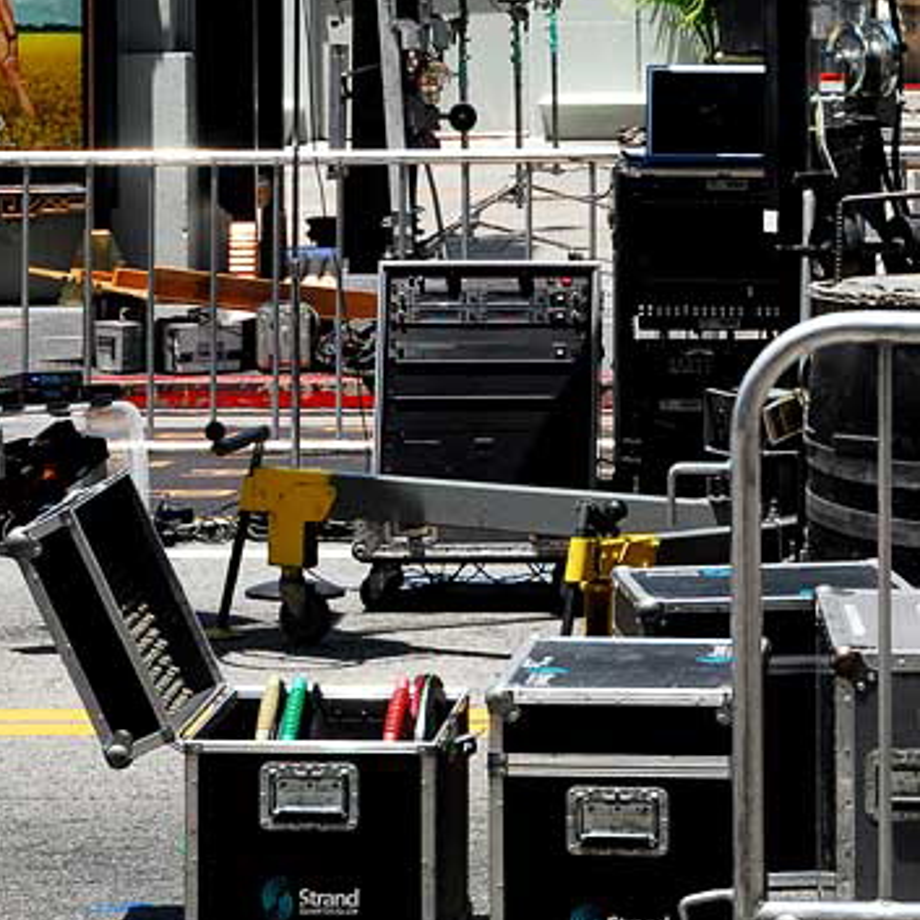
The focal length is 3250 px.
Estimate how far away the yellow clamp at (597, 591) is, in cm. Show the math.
Opposite edges: (609, 534), (609, 634)
True span ≈ 26.5 cm
Span in pixels = 634 - 534 = 100 px
Distance = focal length * true span / span in pixels = 3250 * 26.5 / 100 = 861.2 cm
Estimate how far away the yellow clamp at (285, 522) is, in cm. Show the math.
Opposite edges: (287, 466), (287, 569)
True span ≈ 31.5 cm
Span in pixels = 569 - 466 = 103 px
Distance = focal length * true span / span in pixels = 3250 * 31.5 / 103 = 993.9 cm
